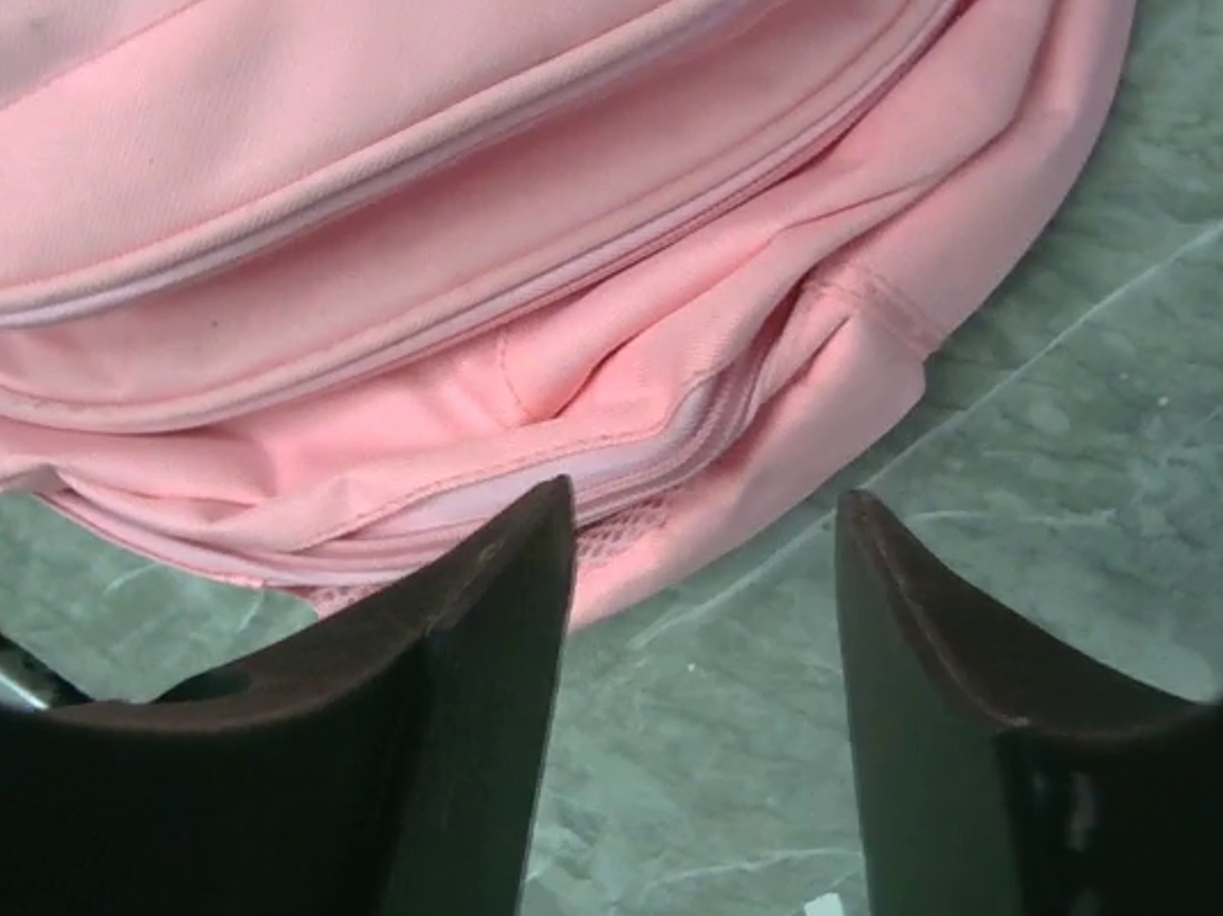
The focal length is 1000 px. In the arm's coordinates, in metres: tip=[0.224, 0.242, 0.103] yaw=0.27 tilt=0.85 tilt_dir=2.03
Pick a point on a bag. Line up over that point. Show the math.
Bag: pixel (381, 177)
Where the gripper would land: (769, 460)
Error right in the picture: about -0.058 m
Error up in the picture: about 0.052 m
Picture right, in the arm's axes = (cos(yaw), sin(yaw)) = (cos(0.27), sin(0.27)) = (0.964, 0.267)
Picture up, in the arm's axes = (-sin(yaw), cos(yaw)) = (-0.267, 0.964)
Move = error right * picture right + error up * picture up = -0.058 * (0.964, 0.267) + 0.052 * (-0.267, 0.964) = (-0.070, 0.035) m
Goal = tip + move = (0.224, 0.242) + (-0.070, 0.035) = (0.154, 0.277) m
Length of the move = sqrt((-0.070)^2 + 0.035^2) = 0.078 m
Lined up to begin with (within 0.02 m)? 0.078 >= 0.02, so no
